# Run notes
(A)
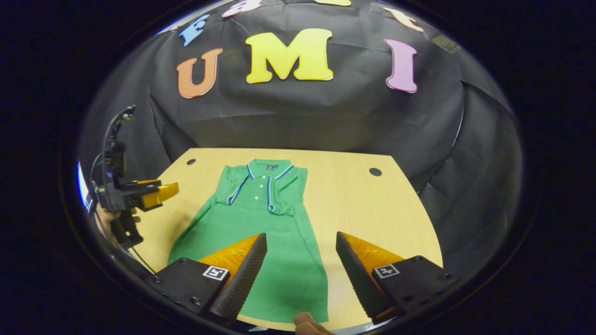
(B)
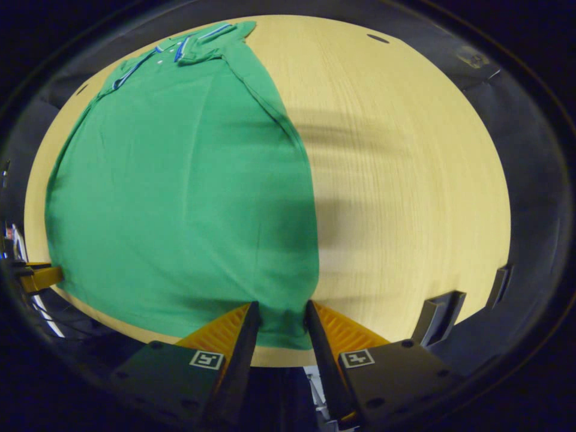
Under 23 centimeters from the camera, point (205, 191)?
yes
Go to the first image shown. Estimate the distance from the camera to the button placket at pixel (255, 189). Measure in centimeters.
47.8
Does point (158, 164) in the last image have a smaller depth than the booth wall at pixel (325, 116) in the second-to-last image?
yes
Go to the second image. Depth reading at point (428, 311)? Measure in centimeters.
12.9
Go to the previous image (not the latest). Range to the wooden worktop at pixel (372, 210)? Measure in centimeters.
39.6
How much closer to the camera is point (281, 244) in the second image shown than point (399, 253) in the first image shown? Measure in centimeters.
12.1
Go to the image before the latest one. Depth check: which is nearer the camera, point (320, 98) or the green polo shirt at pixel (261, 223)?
green polo shirt at pixel (261, 223)
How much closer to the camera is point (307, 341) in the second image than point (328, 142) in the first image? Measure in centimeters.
53.5
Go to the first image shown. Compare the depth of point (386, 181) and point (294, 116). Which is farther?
point (294, 116)
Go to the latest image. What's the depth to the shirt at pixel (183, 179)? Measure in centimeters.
13.5
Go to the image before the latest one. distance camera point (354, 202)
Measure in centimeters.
42.8
